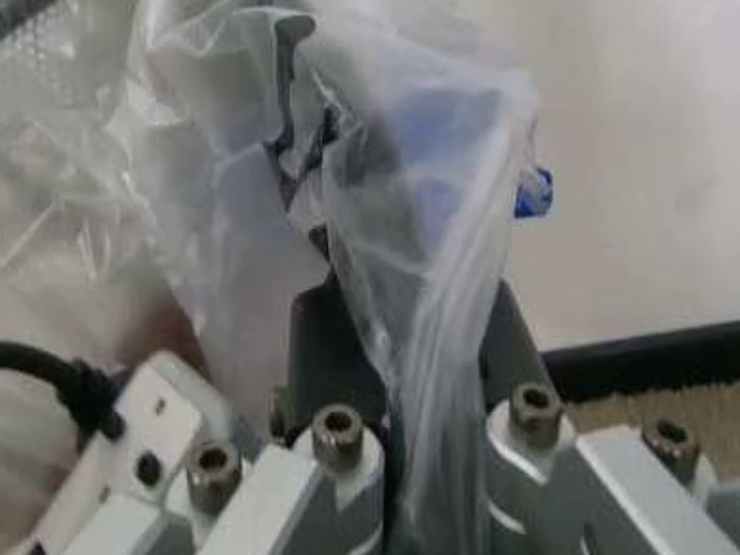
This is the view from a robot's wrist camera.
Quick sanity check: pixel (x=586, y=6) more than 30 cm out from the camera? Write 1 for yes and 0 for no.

1

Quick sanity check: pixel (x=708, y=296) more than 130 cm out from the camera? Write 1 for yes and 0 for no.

0

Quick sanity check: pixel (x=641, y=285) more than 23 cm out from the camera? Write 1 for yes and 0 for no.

1

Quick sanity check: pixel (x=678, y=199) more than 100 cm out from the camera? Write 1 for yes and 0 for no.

0

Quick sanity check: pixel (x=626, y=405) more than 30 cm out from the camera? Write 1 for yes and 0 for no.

1

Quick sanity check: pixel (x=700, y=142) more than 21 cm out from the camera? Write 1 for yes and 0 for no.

1

